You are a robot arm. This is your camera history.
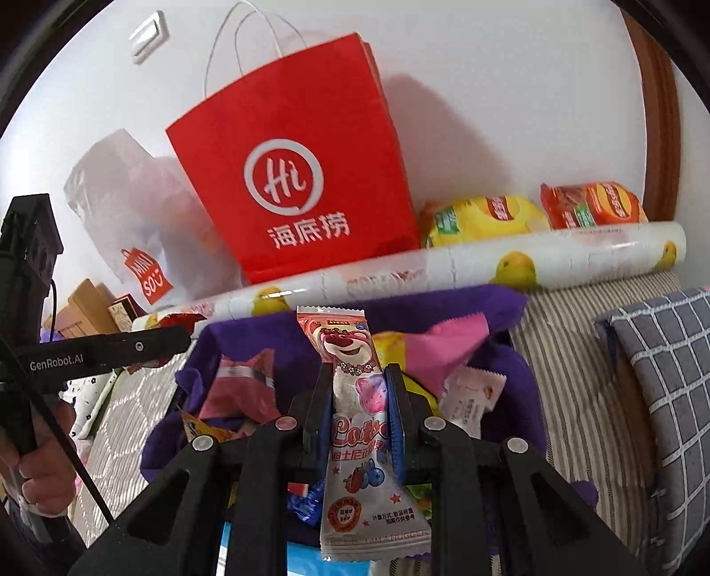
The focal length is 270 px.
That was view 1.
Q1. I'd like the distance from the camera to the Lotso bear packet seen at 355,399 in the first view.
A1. about 101 millimetres

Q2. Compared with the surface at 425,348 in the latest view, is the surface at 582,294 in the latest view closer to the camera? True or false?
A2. false

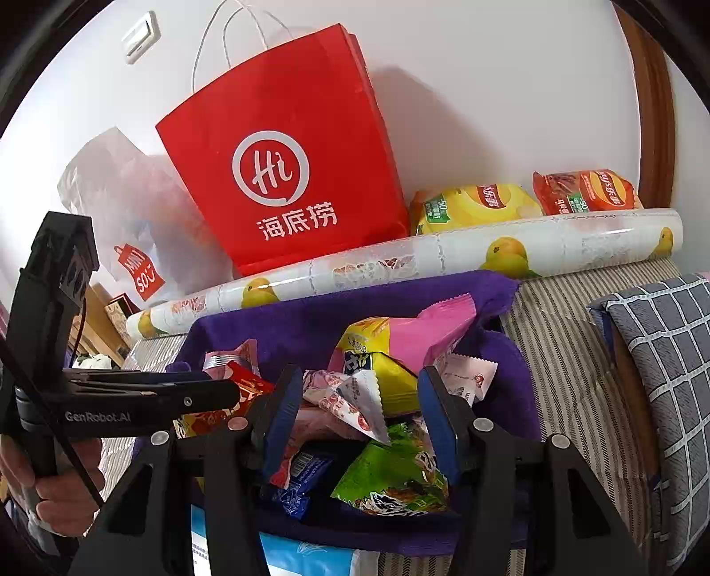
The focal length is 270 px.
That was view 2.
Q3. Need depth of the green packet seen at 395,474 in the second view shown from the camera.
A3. about 108 millimetres

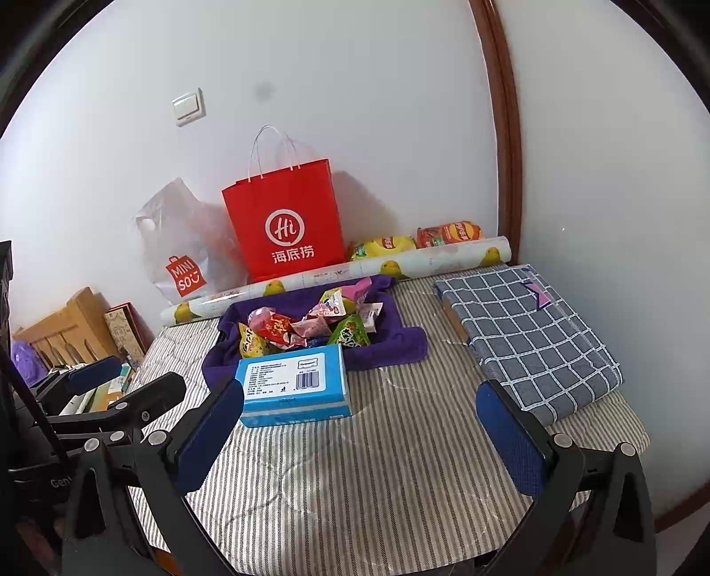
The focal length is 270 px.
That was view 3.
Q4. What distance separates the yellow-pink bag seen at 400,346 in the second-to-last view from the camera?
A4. about 156 millimetres

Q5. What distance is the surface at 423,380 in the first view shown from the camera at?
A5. about 153 millimetres

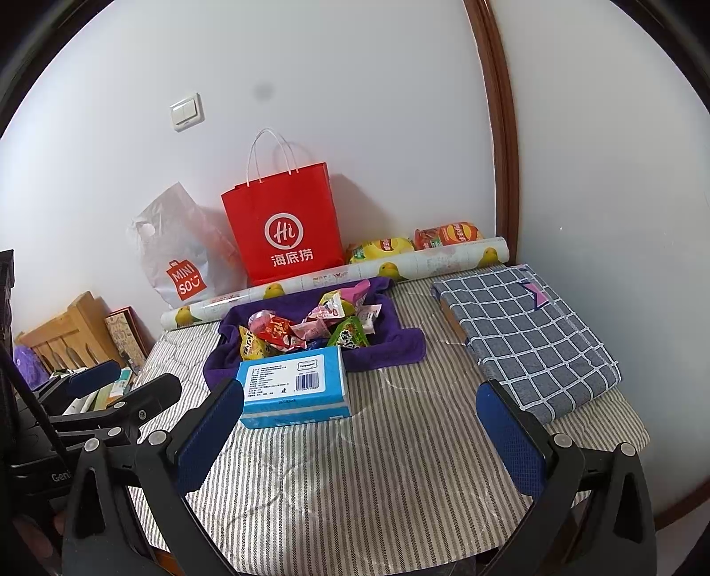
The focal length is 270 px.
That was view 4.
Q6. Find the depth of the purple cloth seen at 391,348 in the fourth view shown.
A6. about 401 millimetres

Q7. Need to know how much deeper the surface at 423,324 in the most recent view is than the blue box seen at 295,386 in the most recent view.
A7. about 152 millimetres

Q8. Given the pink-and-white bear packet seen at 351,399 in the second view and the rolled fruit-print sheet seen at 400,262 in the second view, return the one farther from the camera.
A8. the rolled fruit-print sheet

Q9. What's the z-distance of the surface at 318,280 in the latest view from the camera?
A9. about 570 millimetres

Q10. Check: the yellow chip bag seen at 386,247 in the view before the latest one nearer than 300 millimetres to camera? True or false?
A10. false

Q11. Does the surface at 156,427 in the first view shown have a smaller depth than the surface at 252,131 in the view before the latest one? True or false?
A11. true

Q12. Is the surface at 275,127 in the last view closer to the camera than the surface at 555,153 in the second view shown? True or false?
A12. false

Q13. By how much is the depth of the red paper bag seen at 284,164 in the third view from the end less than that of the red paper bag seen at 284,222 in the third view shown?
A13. 309 millimetres

